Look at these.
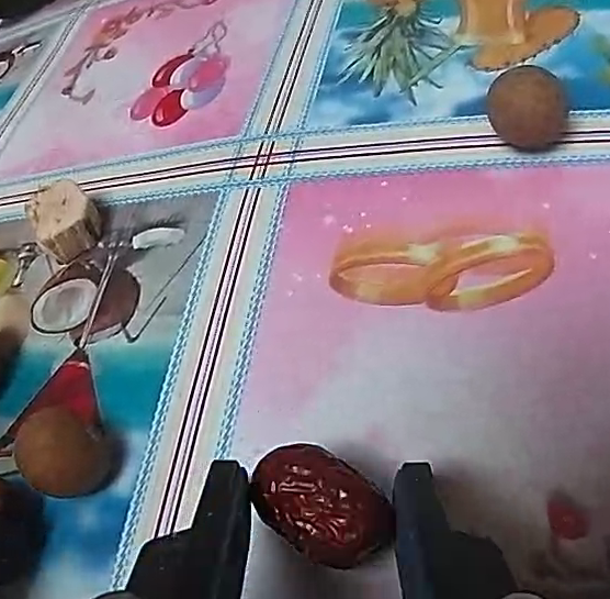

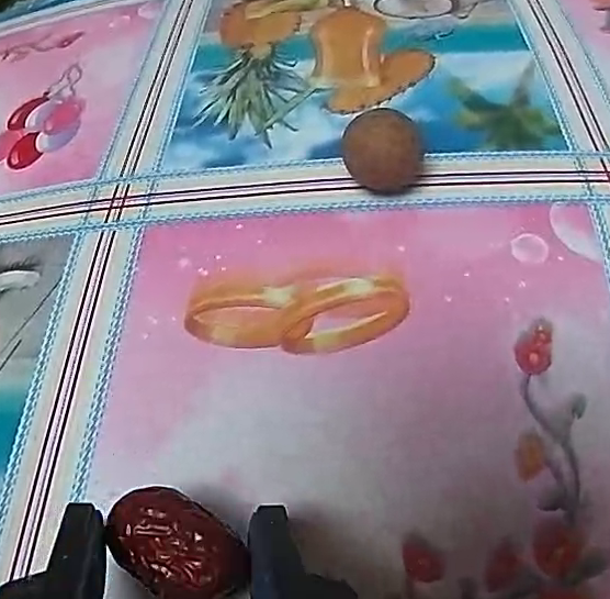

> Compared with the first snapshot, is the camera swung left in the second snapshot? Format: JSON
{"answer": "no"}
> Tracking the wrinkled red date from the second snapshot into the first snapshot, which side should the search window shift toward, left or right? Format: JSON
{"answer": "right"}
